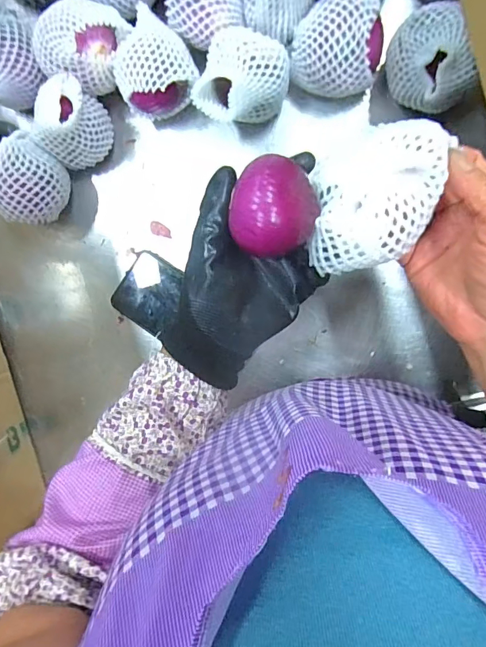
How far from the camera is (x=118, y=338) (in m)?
0.519

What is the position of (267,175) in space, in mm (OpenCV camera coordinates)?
(16, -94, 275)

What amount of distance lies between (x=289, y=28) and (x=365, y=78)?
89 mm

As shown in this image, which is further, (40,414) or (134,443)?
(40,414)

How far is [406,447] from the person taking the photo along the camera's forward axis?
0.784ft

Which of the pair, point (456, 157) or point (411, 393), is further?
point (411, 393)

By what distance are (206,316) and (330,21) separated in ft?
0.992

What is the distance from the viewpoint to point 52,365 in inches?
21.12

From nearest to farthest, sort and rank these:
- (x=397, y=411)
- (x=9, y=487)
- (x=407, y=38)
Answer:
(x=397, y=411), (x=407, y=38), (x=9, y=487)

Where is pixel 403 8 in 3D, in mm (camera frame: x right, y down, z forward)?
(164, -322, 441)

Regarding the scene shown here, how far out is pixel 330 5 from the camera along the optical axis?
1.296 ft

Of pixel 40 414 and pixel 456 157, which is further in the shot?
pixel 40 414

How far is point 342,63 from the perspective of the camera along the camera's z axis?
40.4 cm

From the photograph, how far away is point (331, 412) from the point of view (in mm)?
301

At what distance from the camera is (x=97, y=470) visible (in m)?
0.317

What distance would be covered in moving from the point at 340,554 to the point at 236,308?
177 millimetres

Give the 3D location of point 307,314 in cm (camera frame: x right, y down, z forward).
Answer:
(7.2, -1.1, 48.8)

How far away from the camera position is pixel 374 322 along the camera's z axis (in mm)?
485

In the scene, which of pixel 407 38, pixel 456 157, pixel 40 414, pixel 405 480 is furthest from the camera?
pixel 40 414

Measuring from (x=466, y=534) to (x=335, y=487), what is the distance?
60 mm

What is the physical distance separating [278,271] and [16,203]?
0.948 ft

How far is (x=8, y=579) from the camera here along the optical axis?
0.977 ft

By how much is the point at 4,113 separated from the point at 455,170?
0.489 metres
